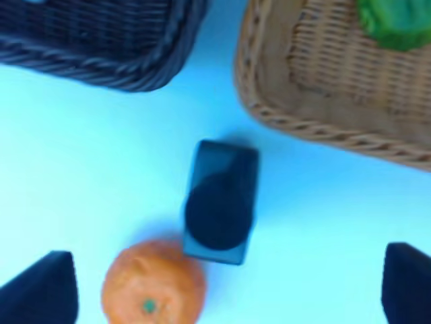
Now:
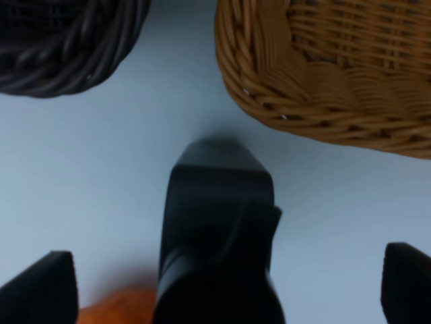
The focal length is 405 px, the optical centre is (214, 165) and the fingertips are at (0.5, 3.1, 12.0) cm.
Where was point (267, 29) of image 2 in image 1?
[267, 65]
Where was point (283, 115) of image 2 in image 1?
[275, 120]
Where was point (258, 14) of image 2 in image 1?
[263, 56]
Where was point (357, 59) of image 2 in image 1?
[335, 92]
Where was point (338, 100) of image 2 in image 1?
[314, 114]
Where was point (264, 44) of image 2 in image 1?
[266, 75]
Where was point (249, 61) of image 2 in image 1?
[253, 84]
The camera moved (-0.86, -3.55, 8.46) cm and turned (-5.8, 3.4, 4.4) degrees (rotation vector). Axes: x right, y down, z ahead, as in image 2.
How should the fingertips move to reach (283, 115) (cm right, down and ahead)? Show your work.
Match in image 1: (275, 120)
Lens distortion: small
Without the rotation = (275, 120) rotated by (5.8, -3.4, -4.4) degrees = (246, 75)
Shift in y = 75 - 115 = -40 px
Pixels from centre = 75 - 165 = -90 px
Depth = (focal length * move down - pixels from centre * move ahead) / shift = (405 * (-3.55) - (-90) * 8.46) / (-40) = (-1437.75 - (-761.4)) / (-40) = -676.35 / (-40) = 16.9 cm
Right of the camera = (x - centre x) * depth / focal length = (283 - 214) * 16.9 / 405 = 2.9 cm
Down from the camera = (y - centre y) * depth / focal length = (115 - 165) * 16.9 / 405 = -2.1 cm
Offset = (right, down, depth) - fingertips = (2.9, -2.1, 16.9) - (0.5, 3.1, 12.0) = (2.4, -5.2, 4.9) cm
Would closing now pinch that exact spot? no
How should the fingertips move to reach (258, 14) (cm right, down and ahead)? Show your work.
Match in image 1: (263, 56)
Lens distortion: small
Without the rotation = (263, 56) rotated by (5.8, -3.4, -4.4) degrees = (230, 9)
Shift in x = 230 - 258 = -28 px
Pixels from centre = 230 - 214 = 16 px
Depth = (focal length * move right - pixels from centre * move ahead) / shift = (405 * (-0.86) - 16 * 8.46) / (-28) = (-348.3 - 135.36) / (-28) = -483.66 / (-28) = 17.3 cm
Right of the camera = (x - centre x) * depth / focal length = (258 - 214) * 17.3 / 405 = 1.9 cm
Down from the camera = (y - centre y) * depth / focal length = (14 - 165) * 17.3 / 405 = -6.5 cm
Offset = (right, down, depth) - fingertips = (1.9, -6.5, 17.3) - (0.5, 3.1, 12.0) = (1.4, -9.6, 5.3) cm
Would closing now pinch that exact spot? no
